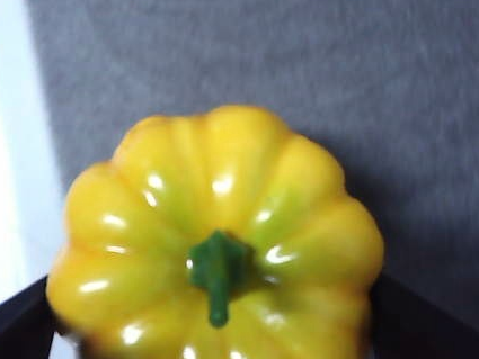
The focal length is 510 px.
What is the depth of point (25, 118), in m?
0.176
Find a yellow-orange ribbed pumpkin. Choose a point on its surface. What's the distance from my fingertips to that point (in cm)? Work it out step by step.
Where the fingertips would meet: pixel (214, 290), depth ≈ 12.3 cm
Yellow-orange ribbed pumpkin: pixel (213, 272), depth ≈ 9.9 cm
Forward = object depth - fingertip depth = 9.9 - 12.3 = -2.4 cm
Right of the fingertips ≈ 0.0 cm
Down from the fingertips ≈ -0.9 cm
Distance = √(forward² + right² + down²) = √((-2.4)² + 0.0² + (-0.9)²) = 2.6 cm
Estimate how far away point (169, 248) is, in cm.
10.8
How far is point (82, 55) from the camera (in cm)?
17.3
